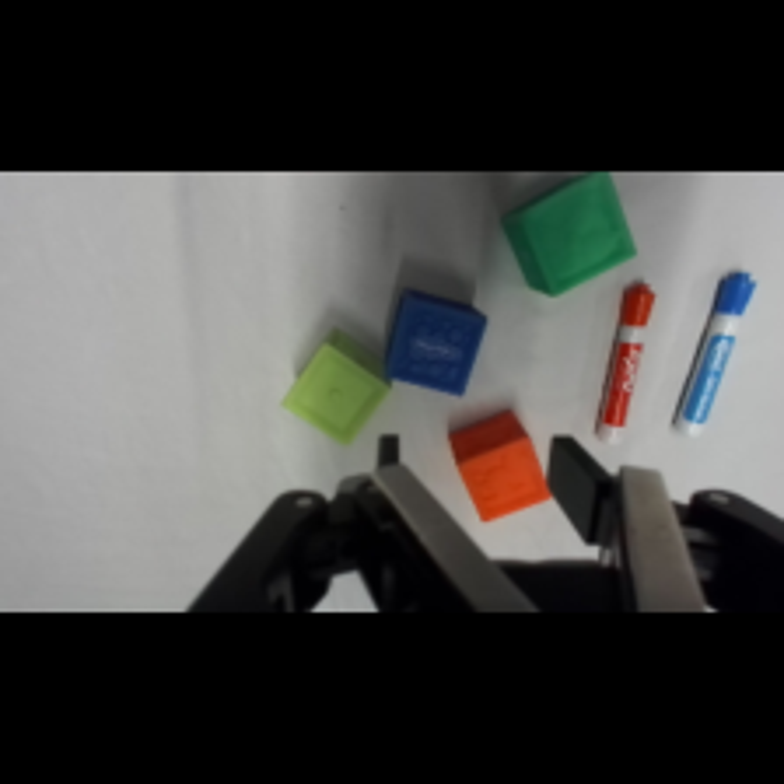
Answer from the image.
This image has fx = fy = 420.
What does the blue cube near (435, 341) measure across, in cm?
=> About 5.8 cm across.
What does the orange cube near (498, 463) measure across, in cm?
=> About 5.6 cm across.
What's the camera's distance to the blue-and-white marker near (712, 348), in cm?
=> It's roughly 32.3 cm from the lens.
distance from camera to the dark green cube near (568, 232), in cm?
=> Roughly 25.9 cm.
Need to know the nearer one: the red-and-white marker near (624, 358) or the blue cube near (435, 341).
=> The blue cube is closest.
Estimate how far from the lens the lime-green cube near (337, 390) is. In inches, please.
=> Estimated at 11.5 in.
